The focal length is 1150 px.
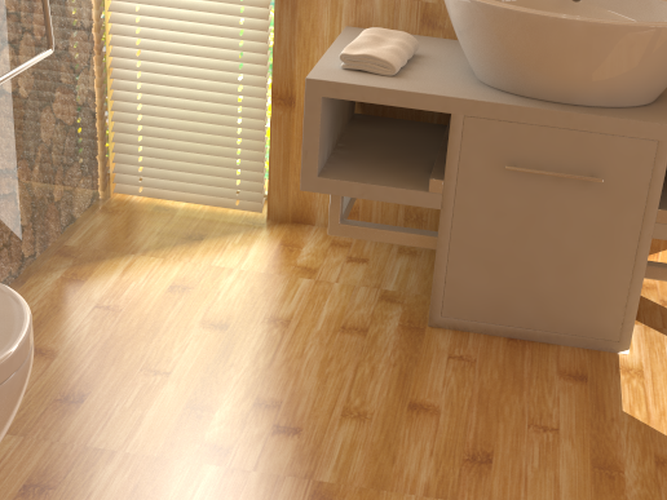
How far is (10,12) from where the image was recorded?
2.57 m

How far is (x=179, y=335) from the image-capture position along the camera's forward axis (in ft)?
8.63

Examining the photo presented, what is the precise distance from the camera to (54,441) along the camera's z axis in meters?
2.23

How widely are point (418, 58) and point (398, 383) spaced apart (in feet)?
2.61

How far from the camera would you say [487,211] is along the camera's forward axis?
2588mm

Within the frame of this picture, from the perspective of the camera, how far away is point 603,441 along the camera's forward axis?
233cm

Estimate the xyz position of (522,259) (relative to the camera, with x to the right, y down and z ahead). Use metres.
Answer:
(0.44, 0.02, 2.62)

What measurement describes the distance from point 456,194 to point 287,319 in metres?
0.50

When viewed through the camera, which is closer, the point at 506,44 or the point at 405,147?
the point at 506,44

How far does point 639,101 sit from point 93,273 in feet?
4.51

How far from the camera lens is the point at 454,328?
2.72m

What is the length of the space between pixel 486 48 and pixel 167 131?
107 cm

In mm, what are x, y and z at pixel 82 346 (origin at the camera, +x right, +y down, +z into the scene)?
(-547, 214, 2561)

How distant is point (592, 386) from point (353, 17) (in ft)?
3.74

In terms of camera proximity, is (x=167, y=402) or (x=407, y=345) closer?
(x=167, y=402)

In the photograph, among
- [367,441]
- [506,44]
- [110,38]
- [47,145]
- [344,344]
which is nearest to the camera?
[367,441]

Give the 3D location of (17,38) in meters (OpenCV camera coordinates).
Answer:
(-0.69, -0.46, 2.62)

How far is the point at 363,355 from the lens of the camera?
259 centimetres

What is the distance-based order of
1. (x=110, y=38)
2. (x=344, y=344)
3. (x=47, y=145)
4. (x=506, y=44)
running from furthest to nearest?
(x=110, y=38)
(x=47, y=145)
(x=344, y=344)
(x=506, y=44)

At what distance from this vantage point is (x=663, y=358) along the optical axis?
8.72 ft

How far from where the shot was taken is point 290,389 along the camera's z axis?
245 cm

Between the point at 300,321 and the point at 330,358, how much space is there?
18 cm

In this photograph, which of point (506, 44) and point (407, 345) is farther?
point (407, 345)
